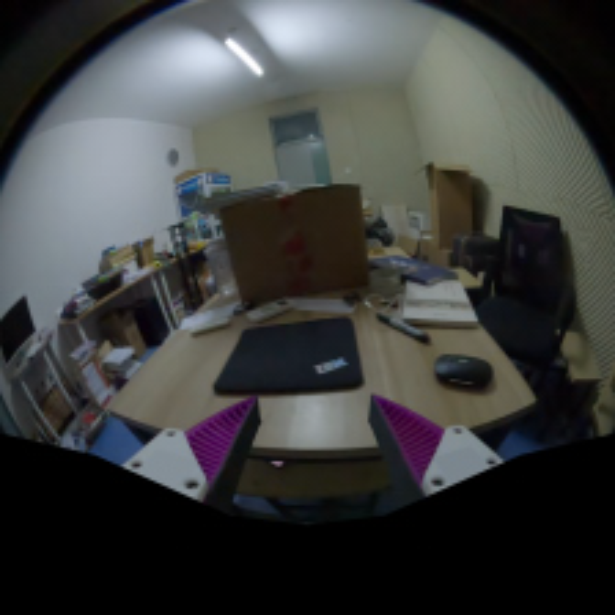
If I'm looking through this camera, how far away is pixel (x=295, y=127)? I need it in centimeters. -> Depth: 313.6 cm.
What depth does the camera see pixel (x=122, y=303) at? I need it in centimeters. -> Looks like 202.8 cm.
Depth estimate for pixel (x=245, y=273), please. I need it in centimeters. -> 70.3 cm.
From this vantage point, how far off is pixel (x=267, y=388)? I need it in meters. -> Around 0.369 m.
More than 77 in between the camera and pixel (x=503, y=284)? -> No.
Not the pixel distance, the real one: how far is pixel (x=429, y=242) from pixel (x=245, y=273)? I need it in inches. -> It's about 84.9 in.
